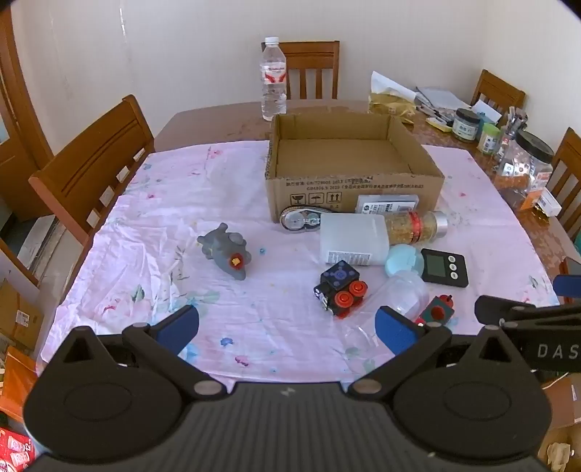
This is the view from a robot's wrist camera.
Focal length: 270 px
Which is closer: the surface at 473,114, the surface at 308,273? surface at 308,273
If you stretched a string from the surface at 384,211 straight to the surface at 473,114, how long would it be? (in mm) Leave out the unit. 511
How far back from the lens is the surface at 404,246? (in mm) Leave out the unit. 321
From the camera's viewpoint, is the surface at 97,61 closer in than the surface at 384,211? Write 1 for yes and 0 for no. 0
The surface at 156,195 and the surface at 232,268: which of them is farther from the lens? surface at 156,195
